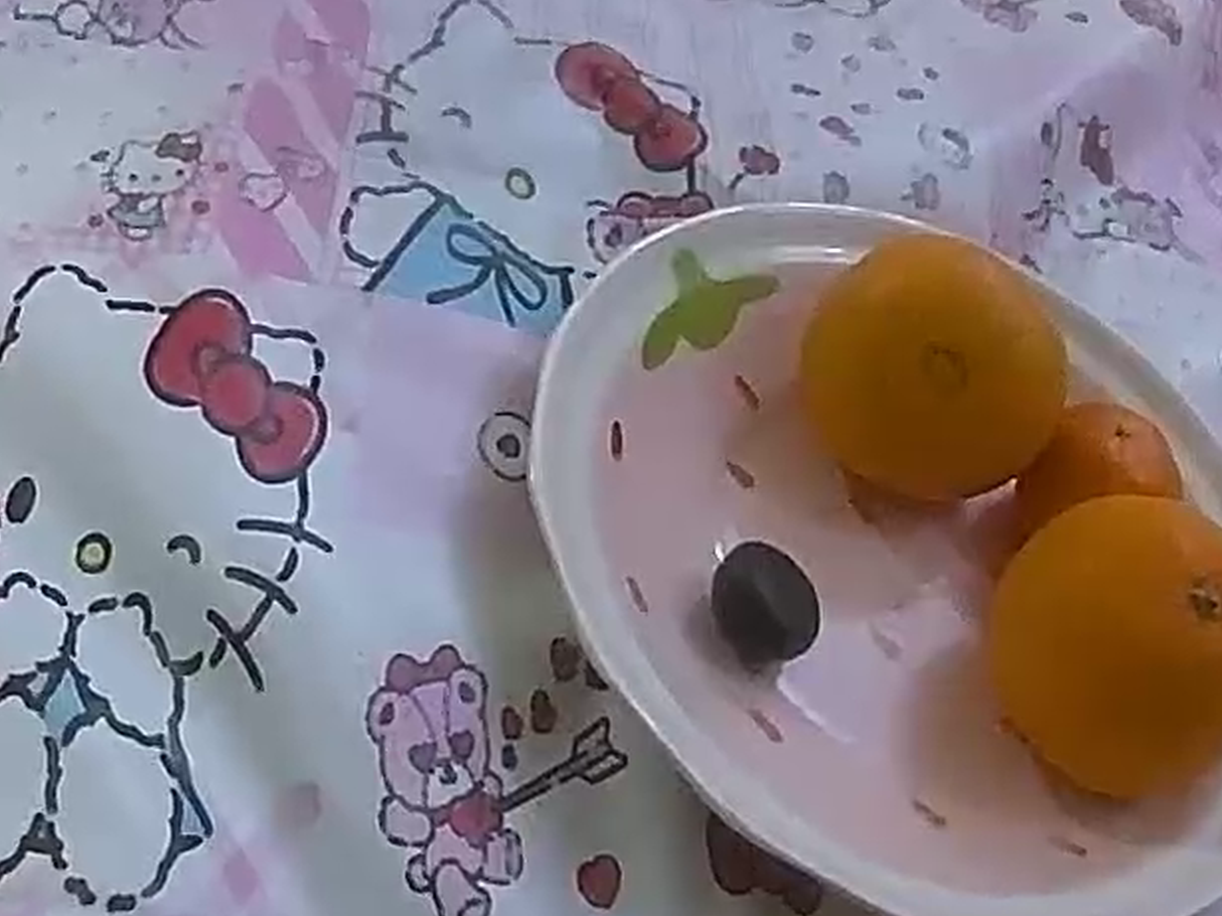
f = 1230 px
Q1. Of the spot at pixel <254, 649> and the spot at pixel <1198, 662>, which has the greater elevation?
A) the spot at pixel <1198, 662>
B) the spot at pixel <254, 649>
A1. A

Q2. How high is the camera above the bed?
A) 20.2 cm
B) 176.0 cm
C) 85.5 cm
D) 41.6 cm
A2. A

